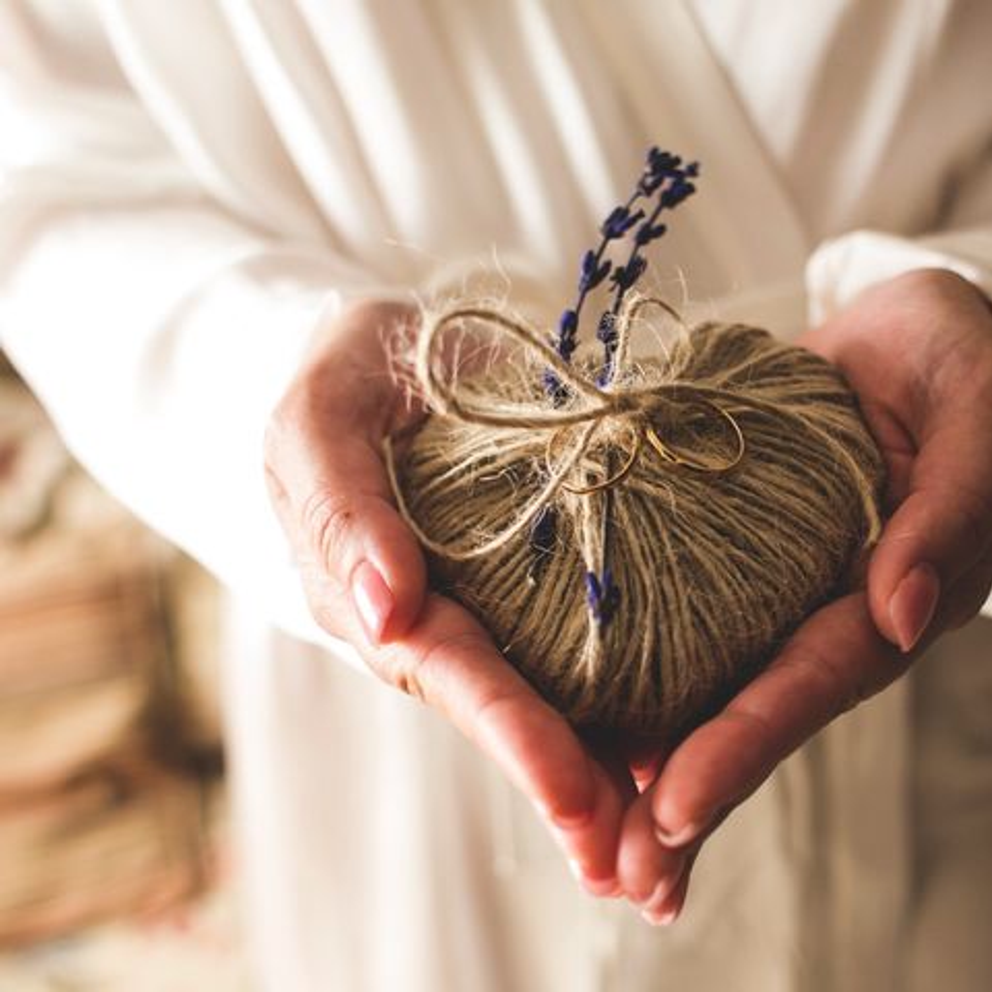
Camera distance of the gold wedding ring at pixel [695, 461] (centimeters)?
Looks like 46.6 cm.
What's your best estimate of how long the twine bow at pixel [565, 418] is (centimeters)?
Maybe 8.8 cm.
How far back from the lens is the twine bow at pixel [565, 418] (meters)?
I'd estimate 0.451 m.
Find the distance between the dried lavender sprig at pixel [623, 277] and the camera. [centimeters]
Maybe 46.6 cm.
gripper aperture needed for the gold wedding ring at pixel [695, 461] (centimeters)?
My estimate is 2.1 cm.
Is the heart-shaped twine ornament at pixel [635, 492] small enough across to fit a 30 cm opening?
yes
